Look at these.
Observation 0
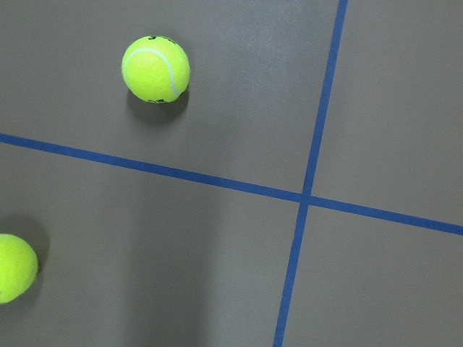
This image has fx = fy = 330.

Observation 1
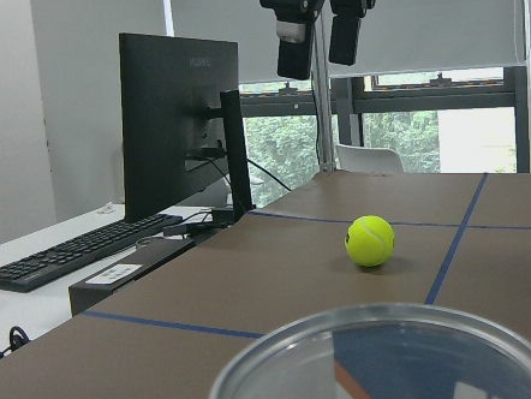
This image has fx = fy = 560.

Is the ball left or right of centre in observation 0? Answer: Left.
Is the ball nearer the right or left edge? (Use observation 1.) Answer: Right.
